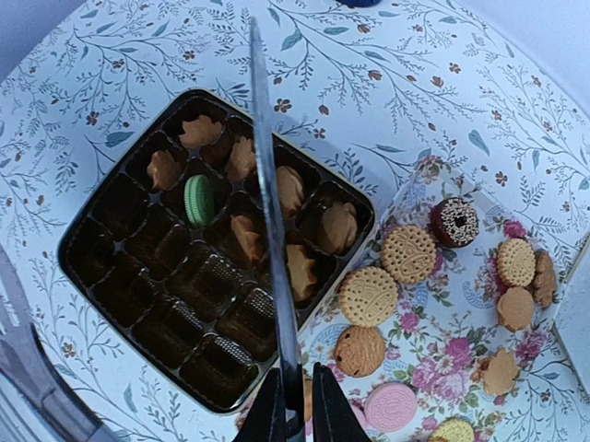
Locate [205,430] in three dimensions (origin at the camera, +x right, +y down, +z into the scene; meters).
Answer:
(-0.076, 0.177, 0.215)

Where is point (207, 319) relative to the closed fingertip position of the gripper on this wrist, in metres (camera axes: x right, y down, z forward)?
(-0.065, 0.020, 0.120)

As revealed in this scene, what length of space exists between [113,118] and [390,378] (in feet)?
1.183

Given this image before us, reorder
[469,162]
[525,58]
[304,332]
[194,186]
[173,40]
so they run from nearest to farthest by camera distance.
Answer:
[194,186], [304,332], [469,162], [173,40], [525,58]

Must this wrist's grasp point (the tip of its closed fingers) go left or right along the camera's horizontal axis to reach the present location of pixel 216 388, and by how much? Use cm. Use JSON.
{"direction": "left", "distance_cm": 5.6}

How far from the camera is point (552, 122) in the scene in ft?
0.990

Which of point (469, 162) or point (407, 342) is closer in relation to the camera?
point (407, 342)

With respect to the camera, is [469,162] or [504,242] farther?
[469,162]

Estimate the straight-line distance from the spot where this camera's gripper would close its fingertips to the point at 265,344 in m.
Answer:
0.118

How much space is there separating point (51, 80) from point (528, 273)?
1.926 ft

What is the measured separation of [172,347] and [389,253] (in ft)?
0.582

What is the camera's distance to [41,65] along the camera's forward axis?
0.300 meters

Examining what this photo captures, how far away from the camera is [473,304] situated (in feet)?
0.798

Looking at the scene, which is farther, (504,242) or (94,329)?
(504,242)

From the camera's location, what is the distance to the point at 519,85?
312 mm

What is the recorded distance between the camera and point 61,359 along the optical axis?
0.220 m

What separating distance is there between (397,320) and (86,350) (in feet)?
0.907

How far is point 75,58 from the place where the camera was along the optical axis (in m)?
0.301

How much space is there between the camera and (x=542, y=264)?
0.775ft

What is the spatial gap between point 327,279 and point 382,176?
0.117 metres

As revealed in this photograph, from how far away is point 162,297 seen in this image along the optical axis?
20.0 cm

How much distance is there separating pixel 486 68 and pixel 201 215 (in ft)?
1.217

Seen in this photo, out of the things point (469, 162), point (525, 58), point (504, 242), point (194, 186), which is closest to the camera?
point (194, 186)

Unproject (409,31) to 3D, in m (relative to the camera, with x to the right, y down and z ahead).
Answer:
(0.139, -0.228, 0.320)

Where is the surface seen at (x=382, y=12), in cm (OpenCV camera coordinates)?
(10.8, -25.9, 32.6)

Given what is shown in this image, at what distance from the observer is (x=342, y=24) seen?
1.040 ft

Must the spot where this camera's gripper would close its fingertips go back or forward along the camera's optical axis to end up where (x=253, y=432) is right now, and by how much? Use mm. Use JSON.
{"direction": "back", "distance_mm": 35}
